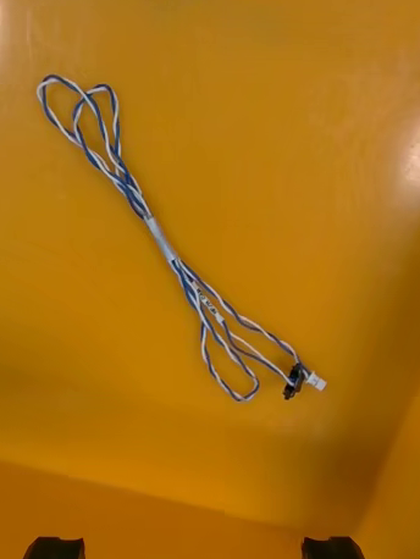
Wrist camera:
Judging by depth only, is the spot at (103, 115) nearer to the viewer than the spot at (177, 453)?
Yes.
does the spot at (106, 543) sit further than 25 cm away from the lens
No.
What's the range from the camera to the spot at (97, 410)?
Depth: 20.7 cm.
